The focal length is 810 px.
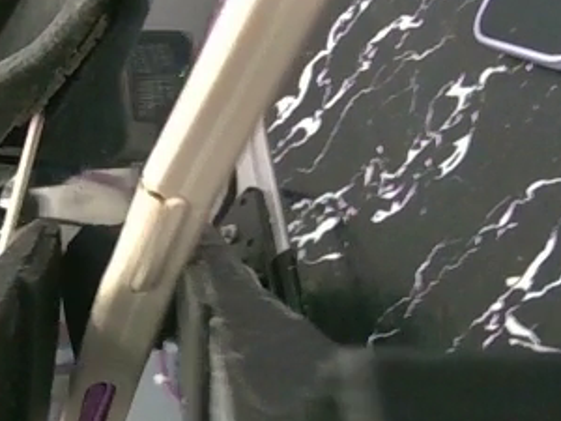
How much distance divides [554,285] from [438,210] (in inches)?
3.41

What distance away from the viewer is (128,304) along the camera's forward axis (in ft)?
0.386

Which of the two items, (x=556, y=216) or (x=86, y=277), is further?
(x=556, y=216)

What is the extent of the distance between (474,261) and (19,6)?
299 mm

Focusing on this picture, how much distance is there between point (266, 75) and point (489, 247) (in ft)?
1.081

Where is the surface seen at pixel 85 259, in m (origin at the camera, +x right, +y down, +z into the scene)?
(-0.034, 0.008, 0.137)

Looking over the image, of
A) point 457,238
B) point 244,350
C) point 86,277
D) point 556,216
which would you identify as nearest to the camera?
point 244,350

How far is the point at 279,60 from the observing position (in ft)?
0.320

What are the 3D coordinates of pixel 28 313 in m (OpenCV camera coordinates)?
(-0.033, 0.013, 0.104)

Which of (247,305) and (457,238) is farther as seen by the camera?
(457,238)

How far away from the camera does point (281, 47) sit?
0.097m

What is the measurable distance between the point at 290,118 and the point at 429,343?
0.234 m

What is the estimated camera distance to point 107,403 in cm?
13.0

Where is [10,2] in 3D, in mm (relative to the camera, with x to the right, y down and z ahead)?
(-59, -45, 168)

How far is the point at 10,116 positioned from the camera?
0.174 metres

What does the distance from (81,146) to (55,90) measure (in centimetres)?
1.9

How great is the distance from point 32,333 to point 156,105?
36 millimetres

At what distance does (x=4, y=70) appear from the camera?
0.156 metres

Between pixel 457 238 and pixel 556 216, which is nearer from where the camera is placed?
pixel 556 216

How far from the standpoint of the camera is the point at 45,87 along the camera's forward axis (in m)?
0.160

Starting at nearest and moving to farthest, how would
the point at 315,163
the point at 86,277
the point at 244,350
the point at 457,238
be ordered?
the point at 244,350
the point at 86,277
the point at 457,238
the point at 315,163

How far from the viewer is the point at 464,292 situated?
415 millimetres

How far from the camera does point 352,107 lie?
545mm
